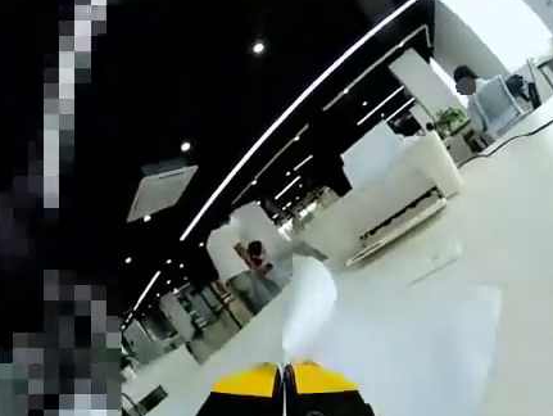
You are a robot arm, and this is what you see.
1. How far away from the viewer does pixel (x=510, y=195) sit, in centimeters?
28.0
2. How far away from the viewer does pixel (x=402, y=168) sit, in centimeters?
54.5
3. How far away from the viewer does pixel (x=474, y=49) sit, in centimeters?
304.7
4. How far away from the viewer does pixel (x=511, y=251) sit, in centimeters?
18.5
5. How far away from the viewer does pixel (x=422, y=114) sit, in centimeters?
499.5
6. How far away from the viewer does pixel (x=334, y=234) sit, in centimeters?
67.5
